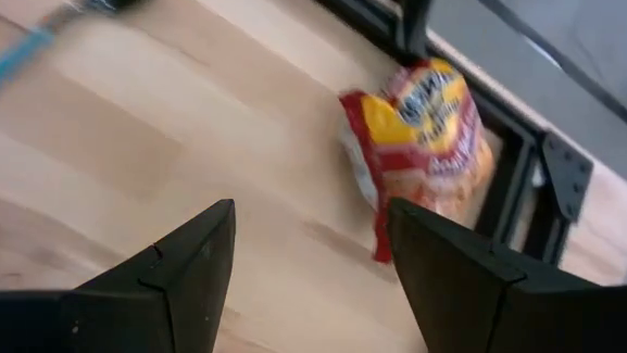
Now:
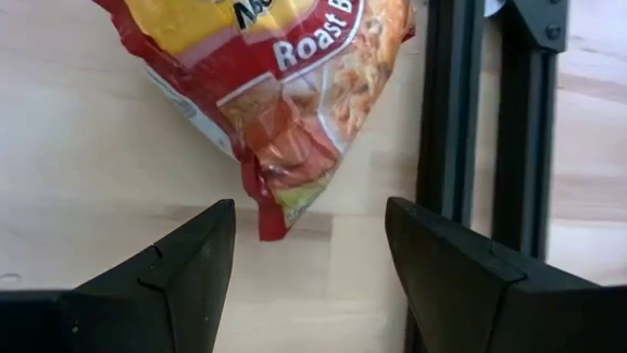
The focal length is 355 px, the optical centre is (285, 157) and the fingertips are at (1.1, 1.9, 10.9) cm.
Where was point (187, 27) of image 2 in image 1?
[391, 133]
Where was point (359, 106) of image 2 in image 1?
[457, 207]
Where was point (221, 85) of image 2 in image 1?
[392, 167]
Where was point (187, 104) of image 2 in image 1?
[363, 169]
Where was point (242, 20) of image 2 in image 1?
[421, 140]
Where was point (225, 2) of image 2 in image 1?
[416, 129]
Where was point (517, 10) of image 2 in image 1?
[553, 188]
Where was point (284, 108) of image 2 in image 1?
[420, 192]
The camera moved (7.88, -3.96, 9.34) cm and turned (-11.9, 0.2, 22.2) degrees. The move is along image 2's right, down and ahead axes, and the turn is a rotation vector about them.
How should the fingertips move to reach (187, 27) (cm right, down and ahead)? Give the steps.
Same point in image 1: (391, 133)
Lens distortion: small
With the camera's turn undone = (391, 133) rotated by (11.9, -0.2, -22.2) degrees = (362, 18)
Parallax in x = 362 − 187 = 175 px
Pixels from centre = 362 − 285 = 77 px
Depth = (focal length × move right − pixels from centre × move ahead) ÷ parallax = (355 × 7.88 − 77 × 9.34) ÷ 175 = (2797.4 − 719.18) ÷ 175 = 2078.22 ÷ 175 = 11.9 cm
Right of the camera = (x − centre x) × depth ÷ focal length = (187 − 285) × 11.9 ÷ 355 = -3.3 cm
Down from the camera = (y − centre y) × depth ÷ focal length = (27 − 157) × 11.9 ÷ 355 = -4.4 cm
Offset = (right, down, depth) − fingertips = (-3.3, -4.4, 11.9) − (1.1, 1.9, 10.9) = (-4.4, -6.3, 1.0) cm
Between the fingers? no
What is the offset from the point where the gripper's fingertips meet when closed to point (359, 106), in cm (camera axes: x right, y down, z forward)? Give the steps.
Same point in image 1: (457, 207)
Lens distortion: small
With the camera's turn undone = (457, 207) rotated by (11.9, -0.2, -22.2) degrees = (449, 66)
Parallax in x = 449 − 359 = 90 px
Pixels from centre = 449 − 285 = 164 px
Depth = (focal length × move right − pixels from centre × move ahead) ÷ parallax = (355 × 7.88 − 164 × 9.34) ÷ 90 = (2797.4 − 1531.76) ÷ 90 = 1265.64 ÷ 90 = 14.1 cm
Right of the camera = (x − centre x) × depth ÷ focal length = (359 − 285) × 14.1 ÷ 355 = 2.9 cm
Down from the camera = (y − centre y) × depth ÷ focal length = (106 − 157) × 14.1 ÷ 355 = -2.0 cm
Offset = (right, down, depth) − fingertips = (2.9, -2.0, 14.1) − (1.1, 1.9, 10.9) = (1.8, -3.9, 3.2) cm
Between the fingers? no
